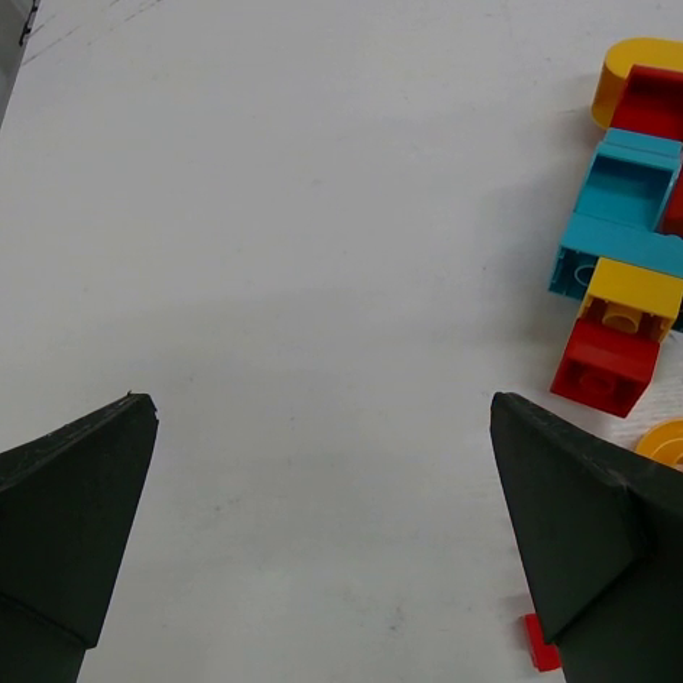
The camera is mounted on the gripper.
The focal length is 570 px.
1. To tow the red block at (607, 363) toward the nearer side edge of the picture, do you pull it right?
yes
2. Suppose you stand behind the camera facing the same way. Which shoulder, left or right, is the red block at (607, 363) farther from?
left
